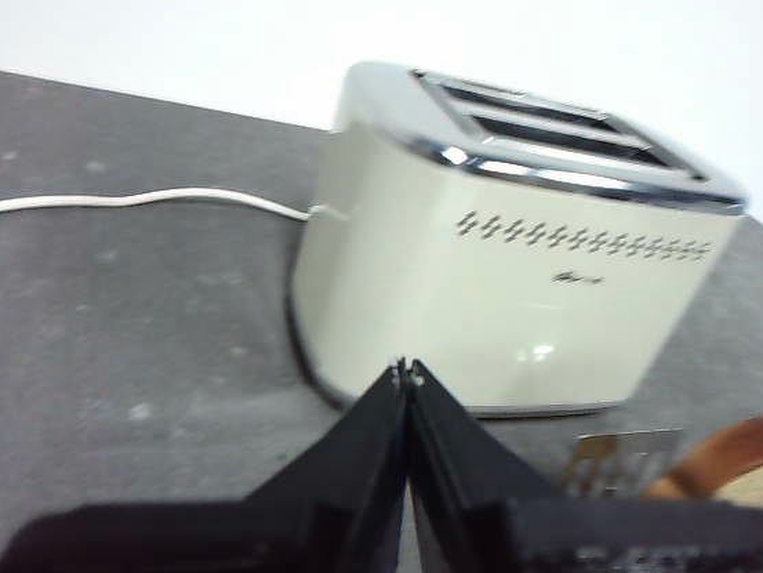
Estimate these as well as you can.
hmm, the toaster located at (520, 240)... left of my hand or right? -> Right
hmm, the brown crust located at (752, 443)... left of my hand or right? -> Right
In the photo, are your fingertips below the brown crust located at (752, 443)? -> No
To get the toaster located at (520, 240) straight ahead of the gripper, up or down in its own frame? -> Down
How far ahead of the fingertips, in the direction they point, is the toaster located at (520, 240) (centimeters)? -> 18.9 centimeters
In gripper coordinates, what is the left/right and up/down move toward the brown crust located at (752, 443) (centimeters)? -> Right by 13.0 centimeters; down by 7.8 centimeters
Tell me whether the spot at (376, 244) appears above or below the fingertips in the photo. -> Above
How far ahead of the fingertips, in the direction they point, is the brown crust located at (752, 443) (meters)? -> 0.082 meters
